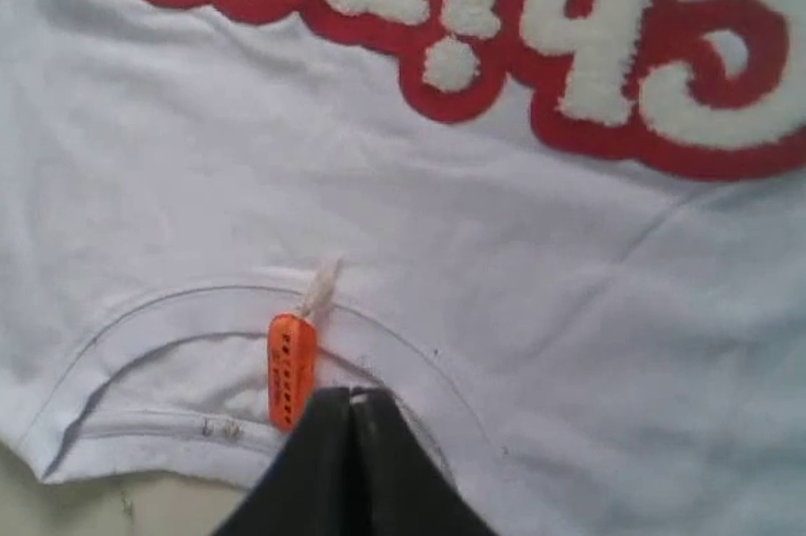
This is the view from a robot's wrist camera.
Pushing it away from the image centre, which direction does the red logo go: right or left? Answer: Right.
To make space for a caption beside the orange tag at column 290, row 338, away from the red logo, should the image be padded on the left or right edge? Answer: Left.
